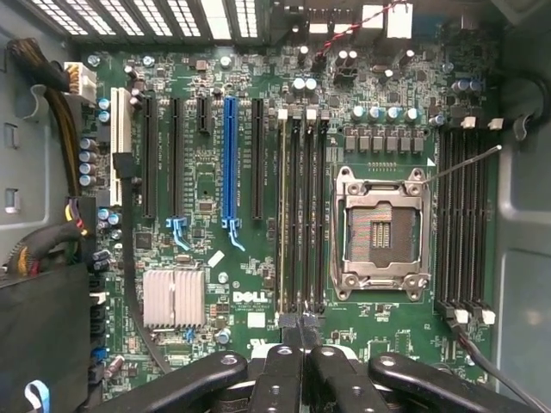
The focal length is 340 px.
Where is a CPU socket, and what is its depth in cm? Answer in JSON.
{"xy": [381, 225], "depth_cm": 26.2}
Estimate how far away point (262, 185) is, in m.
0.258
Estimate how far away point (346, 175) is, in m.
0.262
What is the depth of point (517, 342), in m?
0.245
